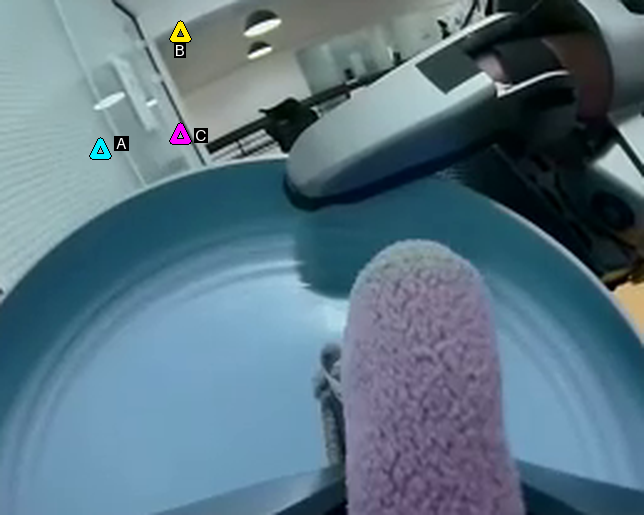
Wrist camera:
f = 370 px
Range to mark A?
1.42m
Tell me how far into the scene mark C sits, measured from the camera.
3.14m
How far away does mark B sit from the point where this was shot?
3.53m
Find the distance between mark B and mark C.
1.31m
